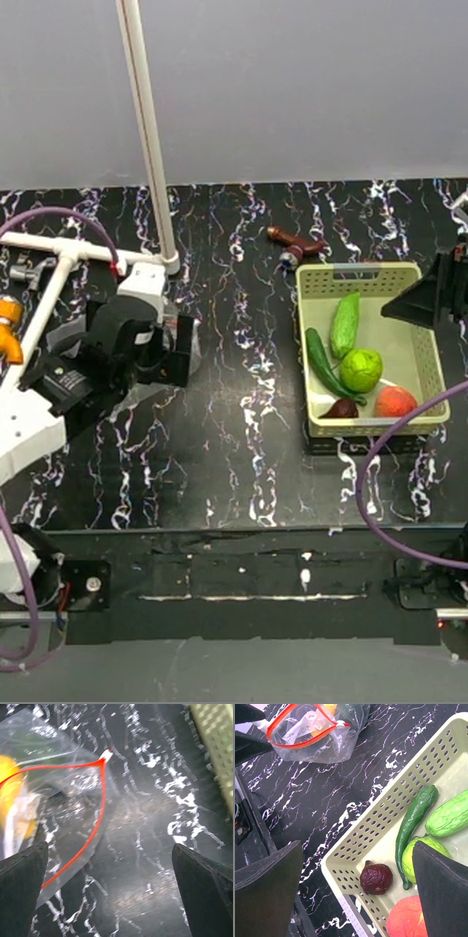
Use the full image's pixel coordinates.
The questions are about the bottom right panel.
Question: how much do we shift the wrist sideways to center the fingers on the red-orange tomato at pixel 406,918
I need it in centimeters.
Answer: 5.9 centimeters right

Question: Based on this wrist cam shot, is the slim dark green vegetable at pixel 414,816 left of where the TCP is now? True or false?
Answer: False

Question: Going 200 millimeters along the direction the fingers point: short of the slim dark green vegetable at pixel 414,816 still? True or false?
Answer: False

